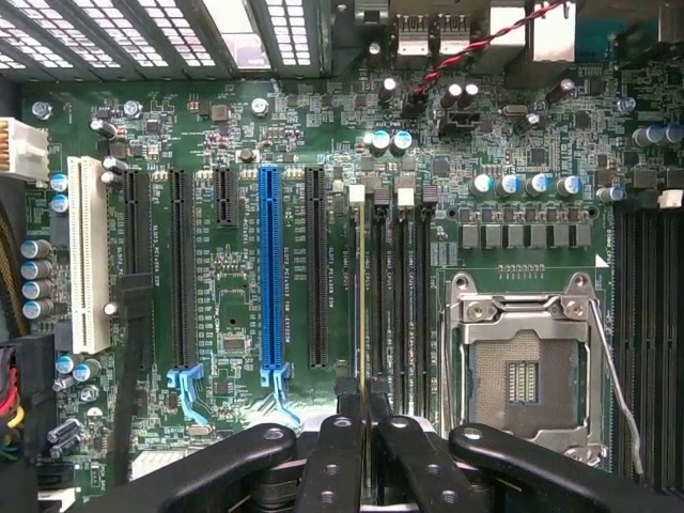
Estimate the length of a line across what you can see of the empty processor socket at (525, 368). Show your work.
True size ≈ 6.9 cm
Opposite edges: (457, 368), (602, 368)
Size in pixels = 602 − 457 = 145 px
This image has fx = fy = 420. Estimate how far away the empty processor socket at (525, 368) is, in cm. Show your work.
Depth = focal length × true size ÷ size in pixels = 420 × 6.9 ÷ 145 = 20.0 cm
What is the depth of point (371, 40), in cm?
18.4
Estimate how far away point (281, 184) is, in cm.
19.5
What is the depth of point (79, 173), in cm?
18.3
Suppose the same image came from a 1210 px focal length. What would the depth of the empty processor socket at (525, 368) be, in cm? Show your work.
Depth = focal length × true size ÷ size in pixels = 1210 × 6.9 ÷ 145 = 57.6 cm
